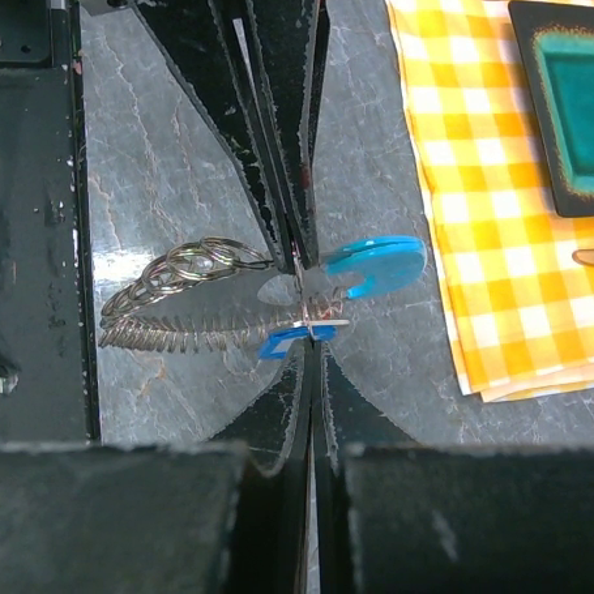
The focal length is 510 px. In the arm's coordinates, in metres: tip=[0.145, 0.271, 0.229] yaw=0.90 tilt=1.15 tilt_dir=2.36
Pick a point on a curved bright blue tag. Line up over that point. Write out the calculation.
Curved bright blue tag: pixel (390, 261)
Going straight down, the gripper lands at: (236, 392)
Offset right in the image ≈ 0.029 m
Offset up in the image ≈ 0.033 m
Image right, in the arm's axes = (cos(yaw), sin(yaw)) = (cos(0.90), sin(0.90)) = (0.622, 0.783)
Image up, in the arm's axes = (-sin(yaw), cos(yaw)) = (-0.783, 0.622)
Move = offset right × image right + offset up × image up = 0.029 × (0.622, 0.783) + 0.033 × (-0.783, 0.622) = (-0.008, 0.043) m
Goal = tip + move = (0.145, 0.271) + (-0.008, 0.043) = (0.137, 0.314) m
Distance to move = √((-0.008)² + 0.043²) = 0.044 m
Lined up before moving (within 0.02 m)? 0.044 ≥ 0.02, so no
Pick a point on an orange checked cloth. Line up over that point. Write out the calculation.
Orange checked cloth: pixel (541, 323)
Going straight down, the gripper lands at: (236, 392)
Offset right in the image ≈ 0.243 m
Offset up in the image ≈ 0.057 m
Image right, in the arm's axes = (cos(yaw), sin(yaw)) = (cos(0.90), sin(0.90)) = (0.622, 0.783)
Image up, in the arm's axes = (-sin(yaw), cos(yaw)) = (-0.783, 0.622)
Move = offset right × image right + offset up × image up = 0.243 × (0.622, 0.783) + 0.057 × (-0.783, 0.622) = (0.107, 0.226) m
Goal = tip + move = (0.145, 0.271) + (0.107, 0.226) = (0.252, 0.497) m
Distance to move = √(0.107² + 0.226²) = 0.250 m
Lined up before moving (within 0.02 m)? 0.250 ≥ 0.02, so no
